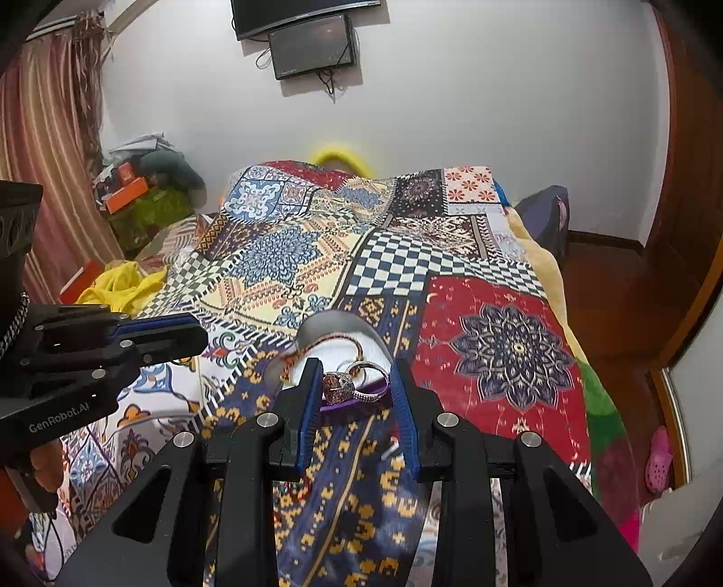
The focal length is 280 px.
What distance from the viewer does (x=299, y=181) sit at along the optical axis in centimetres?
63.2

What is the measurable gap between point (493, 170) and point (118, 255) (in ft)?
7.607

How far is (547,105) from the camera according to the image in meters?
0.856

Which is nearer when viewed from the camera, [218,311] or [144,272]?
[218,311]

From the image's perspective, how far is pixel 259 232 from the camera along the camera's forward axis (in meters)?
0.544

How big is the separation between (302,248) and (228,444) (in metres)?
0.318

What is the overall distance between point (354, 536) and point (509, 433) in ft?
0.392

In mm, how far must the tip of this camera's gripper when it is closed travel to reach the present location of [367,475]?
78

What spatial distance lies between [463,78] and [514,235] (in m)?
1.002

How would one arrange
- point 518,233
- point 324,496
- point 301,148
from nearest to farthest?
1. point 324,496
2. point 518,233
3. point 301,148

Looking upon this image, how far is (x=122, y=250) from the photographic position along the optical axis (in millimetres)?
1382

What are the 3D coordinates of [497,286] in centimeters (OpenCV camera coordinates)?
(16.3, -1.4, 28.3)

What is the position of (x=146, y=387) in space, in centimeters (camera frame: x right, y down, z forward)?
(-19.0, 8.2, 19.7)

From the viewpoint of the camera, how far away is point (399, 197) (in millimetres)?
678

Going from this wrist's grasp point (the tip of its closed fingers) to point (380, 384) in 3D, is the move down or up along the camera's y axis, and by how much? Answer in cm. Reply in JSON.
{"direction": "down", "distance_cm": 2.0}

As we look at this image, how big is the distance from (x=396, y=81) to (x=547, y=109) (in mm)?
768

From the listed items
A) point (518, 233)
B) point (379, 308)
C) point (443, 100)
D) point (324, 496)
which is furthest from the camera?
point (443, 100)

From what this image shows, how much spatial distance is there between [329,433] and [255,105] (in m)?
1.574

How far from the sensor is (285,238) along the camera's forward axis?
0.394 meters

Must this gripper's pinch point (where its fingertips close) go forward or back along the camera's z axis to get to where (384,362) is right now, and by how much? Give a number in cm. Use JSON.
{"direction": "forward", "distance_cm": 6.2}

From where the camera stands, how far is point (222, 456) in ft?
0.206

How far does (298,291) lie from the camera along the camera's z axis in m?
0.316

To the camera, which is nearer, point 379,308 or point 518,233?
point 379,308

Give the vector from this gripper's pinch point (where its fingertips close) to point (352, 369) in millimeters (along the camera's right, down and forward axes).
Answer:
(-1, 14, 68)

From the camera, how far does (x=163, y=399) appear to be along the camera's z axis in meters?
0.193

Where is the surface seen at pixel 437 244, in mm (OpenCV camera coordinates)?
(137, -87, 429)
